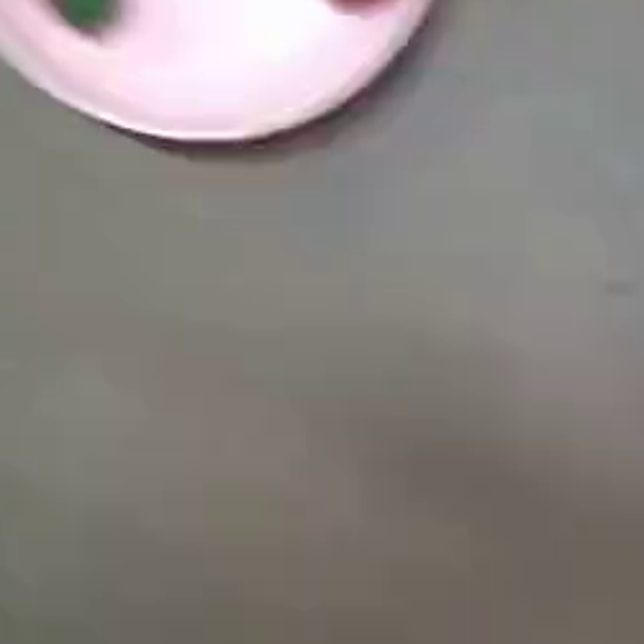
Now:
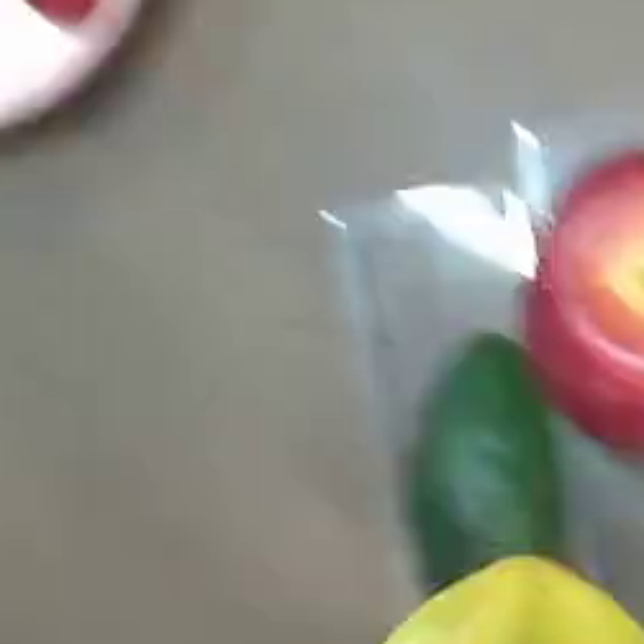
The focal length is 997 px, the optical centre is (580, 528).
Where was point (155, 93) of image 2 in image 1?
[442, 69]
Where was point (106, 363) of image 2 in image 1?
[417, 353]
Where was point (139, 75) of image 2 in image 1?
[424, 52]
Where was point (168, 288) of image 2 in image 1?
[475, 270]
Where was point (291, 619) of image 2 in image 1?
[630, 580]
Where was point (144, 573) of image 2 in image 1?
[478, 556]
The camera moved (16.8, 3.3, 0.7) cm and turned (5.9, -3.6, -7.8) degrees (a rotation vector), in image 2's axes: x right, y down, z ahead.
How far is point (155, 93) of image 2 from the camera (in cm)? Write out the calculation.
Same point in image 1: (442, 69)
Lens distortion: small
With the camera's turn undone = (442, 69) rotated by (-5.9, 3.6, 7.8) degrees = (563, 180)
Parallax in x = 563 - 155 = 408 px
Pixels from centre = 563 - 580 = -17 px
Depth = (focal length × move right - pixels from centre × move ahead) / parallax = (997 × 16.8 - (-17) × 0.7) / 408 = (16749.6 - (-11.9)) / 408 = 16761.5 / 408 = 41.1 cm
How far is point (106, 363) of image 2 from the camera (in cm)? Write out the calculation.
Same point in image 1: (417, 353)
Lens distortion: small
With the camera's turn undone = (417, 353) rotated by (-5.9, 3.6, 7.8) degrees = (500, 442)
Parallax in x = 500 - 106 = 394 px
Pixels from centre = 500 - 580 = -80 px
Depth = (focal length × move right - pixels from centre × move ahead) / parallax = (997 × 16.8 - (-80) × 0.7) / 394 = (16749.6 - (-56)) / 394 = 16805.6 / 394 = 42.7 cm
